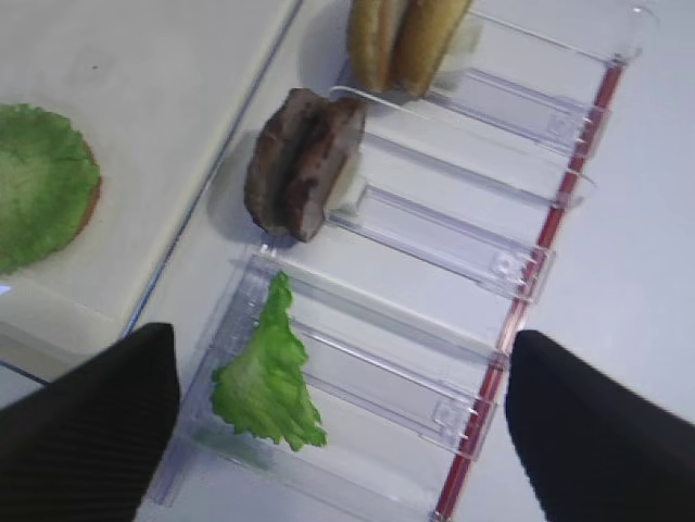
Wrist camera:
Question: How far ahead of your fingertips is the red strip seen at x=517, y=312, counting only the way the gripper faces?
Answer: Roughly 206 mm.

Question: Relative to the gripper, how far over to the left or right is the red strip seen at x=517, y=312?
Answer: Roughly 113 mm right for the red strip seen at x=517, y=312.

